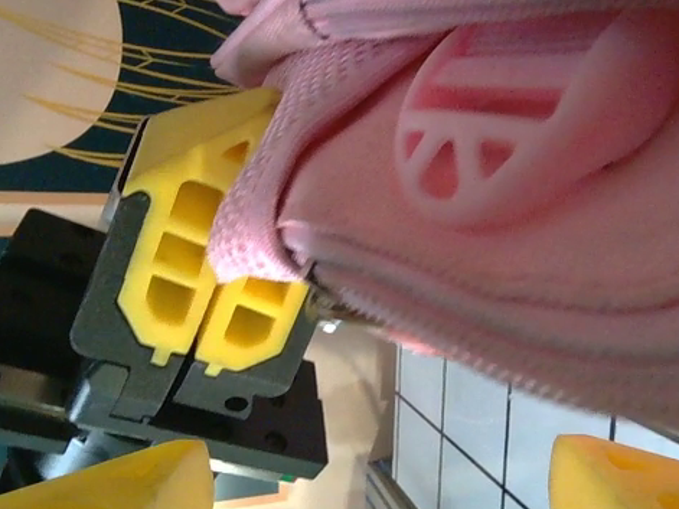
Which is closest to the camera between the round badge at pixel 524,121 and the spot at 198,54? the round badge at pixel 524,121
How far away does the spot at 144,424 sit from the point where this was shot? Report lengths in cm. around 14.0cm
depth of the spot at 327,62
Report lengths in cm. around 10.5cm
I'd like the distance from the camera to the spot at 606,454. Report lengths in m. around 0.079m
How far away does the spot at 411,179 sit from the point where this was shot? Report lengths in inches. around 2.9in
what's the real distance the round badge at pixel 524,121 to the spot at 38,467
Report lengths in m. around 0.166m
